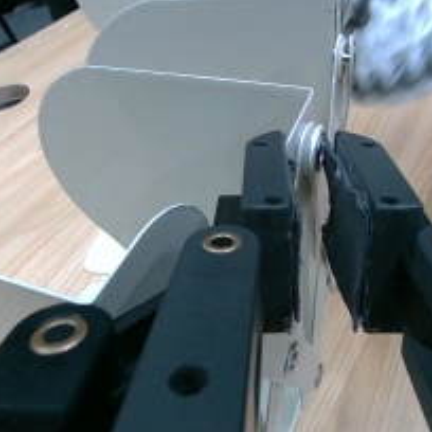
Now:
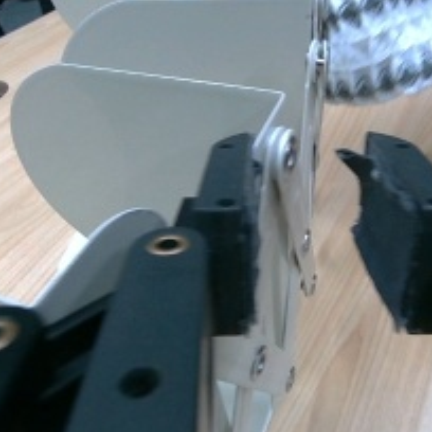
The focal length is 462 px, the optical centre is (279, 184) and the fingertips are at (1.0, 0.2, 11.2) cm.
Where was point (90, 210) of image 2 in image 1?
[117, 210]
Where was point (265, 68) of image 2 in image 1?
[290, 65]
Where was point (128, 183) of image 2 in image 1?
[155, 183]
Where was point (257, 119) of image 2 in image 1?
[287, 116]
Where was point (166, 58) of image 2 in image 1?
[191, 57]
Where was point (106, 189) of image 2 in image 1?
[134, 189]
